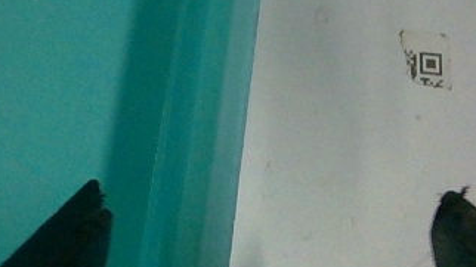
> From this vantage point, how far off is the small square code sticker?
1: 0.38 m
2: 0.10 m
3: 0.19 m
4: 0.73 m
3
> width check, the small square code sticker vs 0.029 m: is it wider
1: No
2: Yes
1
